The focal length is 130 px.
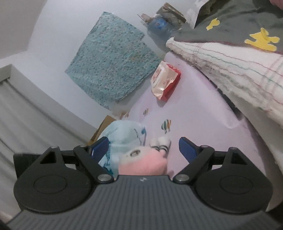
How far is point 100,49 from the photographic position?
169.1cm

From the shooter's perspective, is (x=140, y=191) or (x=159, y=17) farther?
(x=159, y=17)

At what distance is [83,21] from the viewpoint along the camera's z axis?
4.848 feet

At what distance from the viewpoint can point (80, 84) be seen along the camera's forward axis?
1.86m

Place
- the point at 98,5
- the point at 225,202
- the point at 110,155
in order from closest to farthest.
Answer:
the point at 225,202 < the point at 110,155 < the point at 98,5

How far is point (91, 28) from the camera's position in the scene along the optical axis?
5.052 ft

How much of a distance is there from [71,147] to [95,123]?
0.63m

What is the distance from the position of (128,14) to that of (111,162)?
1984 millimetres

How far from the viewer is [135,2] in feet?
4.67

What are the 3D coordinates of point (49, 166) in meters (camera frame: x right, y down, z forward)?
(-0.054, 0.029, 0.056)

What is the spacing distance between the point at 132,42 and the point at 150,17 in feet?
1.62

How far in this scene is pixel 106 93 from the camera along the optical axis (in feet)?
6.39

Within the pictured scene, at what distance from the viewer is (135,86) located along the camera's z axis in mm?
1941

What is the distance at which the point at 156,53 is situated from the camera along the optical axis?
5.282 ft

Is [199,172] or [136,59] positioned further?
[136,59]

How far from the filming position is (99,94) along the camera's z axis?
6.381ft

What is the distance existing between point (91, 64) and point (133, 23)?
875 millimetres

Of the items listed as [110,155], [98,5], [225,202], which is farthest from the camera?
[98,5]

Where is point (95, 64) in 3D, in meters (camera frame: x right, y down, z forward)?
(-0.737, -0.758, 1.771)

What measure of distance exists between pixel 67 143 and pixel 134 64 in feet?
4.82

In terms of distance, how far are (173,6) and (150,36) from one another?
66.4cm

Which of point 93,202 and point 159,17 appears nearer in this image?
point 93,202

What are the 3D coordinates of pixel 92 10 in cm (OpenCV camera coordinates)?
(-79.3, -160.3, 141.5)
